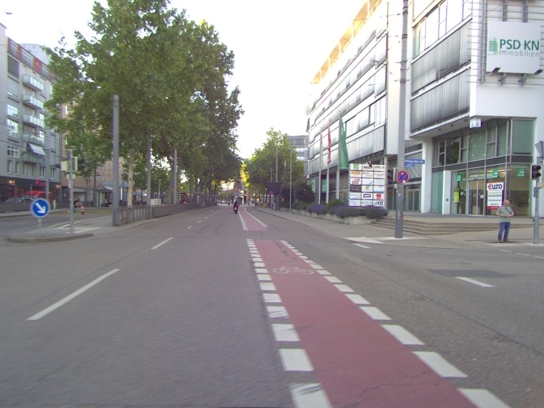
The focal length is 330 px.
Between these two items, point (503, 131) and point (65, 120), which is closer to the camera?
point (65, 120)

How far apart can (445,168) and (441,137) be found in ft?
13.0

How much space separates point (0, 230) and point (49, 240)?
430cm

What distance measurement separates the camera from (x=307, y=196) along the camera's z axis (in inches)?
1744

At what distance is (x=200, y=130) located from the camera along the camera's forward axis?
19.7 metres

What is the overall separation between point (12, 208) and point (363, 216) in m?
29.8

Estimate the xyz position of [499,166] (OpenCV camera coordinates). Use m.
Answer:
(15.77, -2.52, 24.26)

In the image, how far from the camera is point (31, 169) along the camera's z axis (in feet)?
167

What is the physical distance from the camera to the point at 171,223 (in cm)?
1845

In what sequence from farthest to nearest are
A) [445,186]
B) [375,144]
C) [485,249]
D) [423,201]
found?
1. [375,144]
2. [423,201]
3. [445,186]
4. [485,249]

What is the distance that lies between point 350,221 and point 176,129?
507 inches

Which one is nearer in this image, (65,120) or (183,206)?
(65,120)

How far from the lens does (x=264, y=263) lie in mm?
7935

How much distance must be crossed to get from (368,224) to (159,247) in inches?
583

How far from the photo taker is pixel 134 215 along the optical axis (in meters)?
20.3

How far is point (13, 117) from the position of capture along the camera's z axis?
152 feet

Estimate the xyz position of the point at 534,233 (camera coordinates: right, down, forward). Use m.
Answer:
(12.33, 1.34, 16.48)

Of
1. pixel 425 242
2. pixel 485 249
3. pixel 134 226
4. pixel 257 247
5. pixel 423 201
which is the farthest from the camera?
pixel 423 201

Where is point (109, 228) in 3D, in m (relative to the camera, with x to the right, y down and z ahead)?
(-7.23, 1.06, 14.54)

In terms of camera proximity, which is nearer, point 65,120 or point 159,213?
point 65,120

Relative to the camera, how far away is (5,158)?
44830 mm

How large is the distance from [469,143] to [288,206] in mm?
29725

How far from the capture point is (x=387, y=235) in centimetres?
1586
